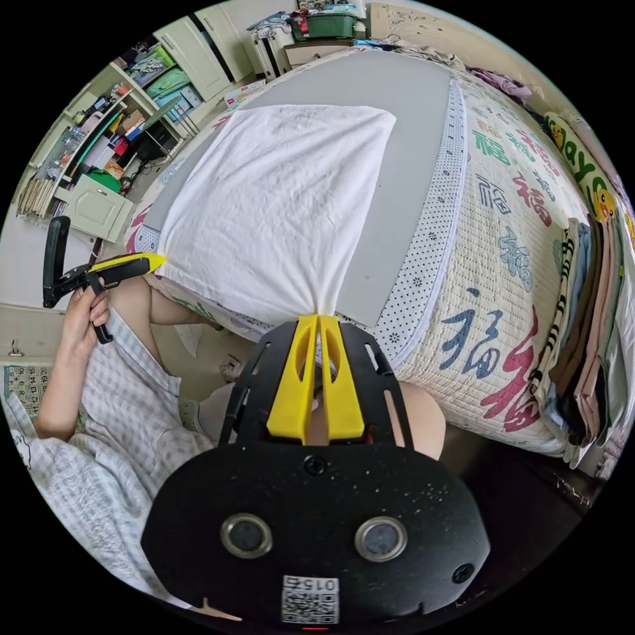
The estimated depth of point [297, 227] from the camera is 18.8 centimeters.
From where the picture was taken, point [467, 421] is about 21.7 centimeters away.
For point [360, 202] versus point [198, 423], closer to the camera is point [360, 202].
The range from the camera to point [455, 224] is 18.3 centimeters.
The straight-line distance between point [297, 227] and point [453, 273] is 19.1 centimeters.
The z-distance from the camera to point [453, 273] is 18.8 centimeters.
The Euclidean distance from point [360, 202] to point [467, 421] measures 35.1 centimeters.
